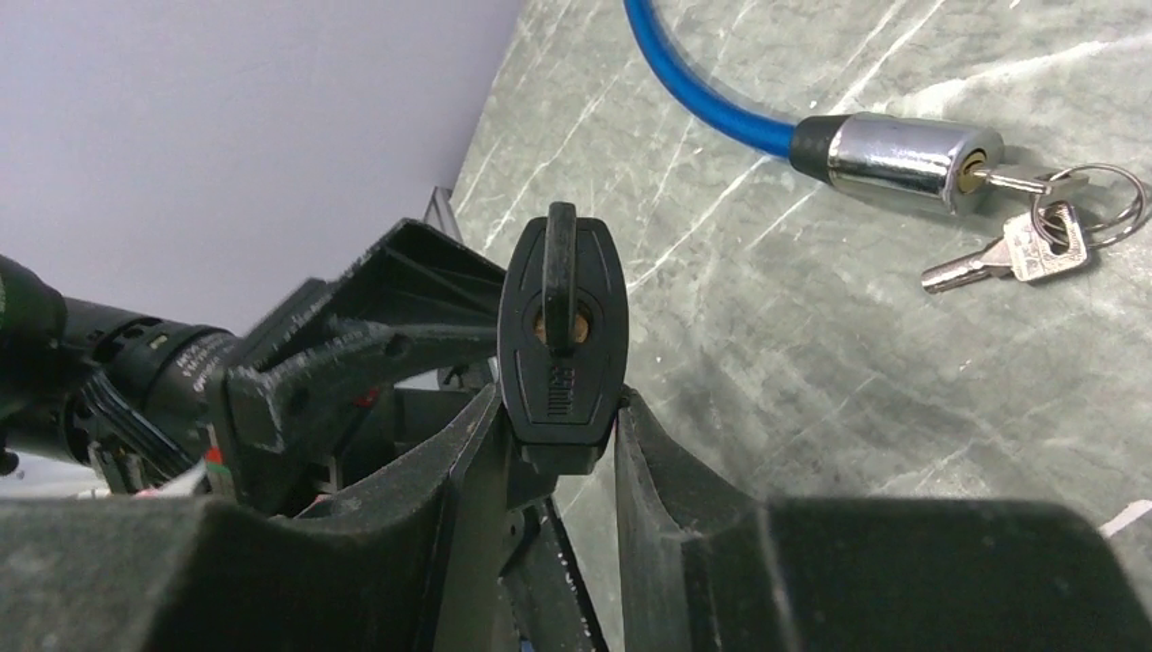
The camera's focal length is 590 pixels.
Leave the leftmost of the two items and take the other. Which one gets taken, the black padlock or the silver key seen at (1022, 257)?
the silver key
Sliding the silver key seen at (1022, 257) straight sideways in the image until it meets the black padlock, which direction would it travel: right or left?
left
